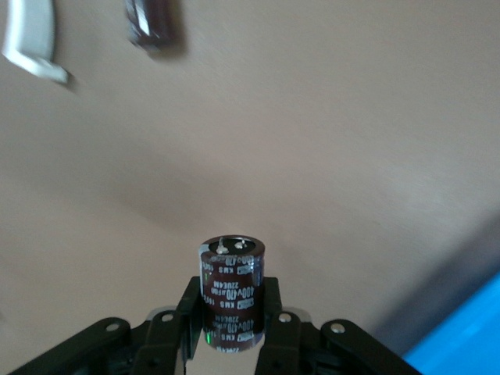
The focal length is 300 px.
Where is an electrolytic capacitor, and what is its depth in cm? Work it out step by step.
Pixel: (232, 292)
Opposite edges: (232, 235), (232, 351)
Span in the image = 351 − 235 = 116 px
Real span ≈ 5.3 cm
Distance = focal length × real span / span in the image = 300 × 5.3 / 116 = 13.7 cm
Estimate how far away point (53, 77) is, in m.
0.205
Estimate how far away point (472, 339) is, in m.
0.240
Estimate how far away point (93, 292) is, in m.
0.257
